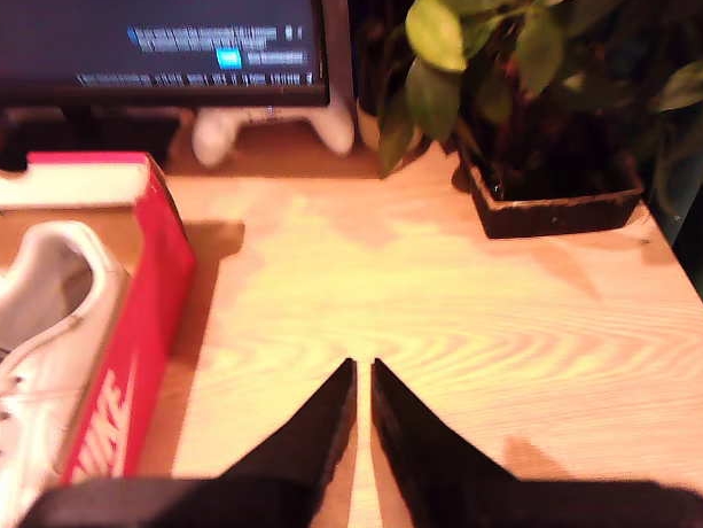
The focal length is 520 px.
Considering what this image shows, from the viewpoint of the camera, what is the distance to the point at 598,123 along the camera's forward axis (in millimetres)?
454

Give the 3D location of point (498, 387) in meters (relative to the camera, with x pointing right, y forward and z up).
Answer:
(0.097, 0.347, -0.082)

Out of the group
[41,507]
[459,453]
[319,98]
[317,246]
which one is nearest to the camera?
[41,507]

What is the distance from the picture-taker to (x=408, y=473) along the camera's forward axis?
8.1 cm

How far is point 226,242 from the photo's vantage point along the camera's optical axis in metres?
0.45

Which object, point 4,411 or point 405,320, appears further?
point 405,320

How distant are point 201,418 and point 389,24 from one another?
1.106 ft

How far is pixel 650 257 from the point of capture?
1.345 ft

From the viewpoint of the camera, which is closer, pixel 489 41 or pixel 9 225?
pixel 489 41

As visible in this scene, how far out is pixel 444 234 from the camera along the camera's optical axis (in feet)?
1.45

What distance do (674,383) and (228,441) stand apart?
290mm

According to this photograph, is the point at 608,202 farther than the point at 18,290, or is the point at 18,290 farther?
the point at 608,202

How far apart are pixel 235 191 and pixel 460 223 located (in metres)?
0.21

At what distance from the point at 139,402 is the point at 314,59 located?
0.830 ft

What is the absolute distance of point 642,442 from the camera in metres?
0.32

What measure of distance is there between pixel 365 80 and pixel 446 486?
1.486ft

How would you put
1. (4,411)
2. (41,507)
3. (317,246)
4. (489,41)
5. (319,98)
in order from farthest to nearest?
1. (317,246)
2. (319,98)
3. (489,41)
4. (4,411)
5. (41,507)

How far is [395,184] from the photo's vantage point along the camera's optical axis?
0.49 m

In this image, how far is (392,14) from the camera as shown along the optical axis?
0.42 m

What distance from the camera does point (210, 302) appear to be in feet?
1.35

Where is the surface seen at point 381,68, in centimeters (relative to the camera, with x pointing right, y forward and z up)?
(2.6, 45.2, 17.0)

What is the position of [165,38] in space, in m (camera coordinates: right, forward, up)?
(-0.125, 0.355, 0.153)

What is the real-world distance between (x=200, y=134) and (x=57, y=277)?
20.3cm
